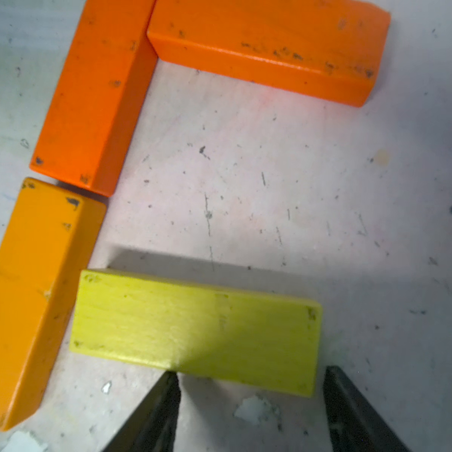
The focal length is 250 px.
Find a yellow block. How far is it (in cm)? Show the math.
Position in the image: (242, 336)
Edges: (75, 310), (317, 349)
Span in pixels = sqrt((317 - 75)^2 + (349 - 310)^2) = 245 px
Actual span: about 8.5 cm
Distance = focal length * actual span / span in pixels = 250 * 8.5 / 245 = 8.7 cm
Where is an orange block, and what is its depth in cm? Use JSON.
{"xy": [6, 360], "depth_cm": 9.7}
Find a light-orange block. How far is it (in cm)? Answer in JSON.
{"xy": [84, 140], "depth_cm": 9.9}
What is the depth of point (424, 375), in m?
0.09
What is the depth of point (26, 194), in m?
0.10
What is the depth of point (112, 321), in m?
0.09
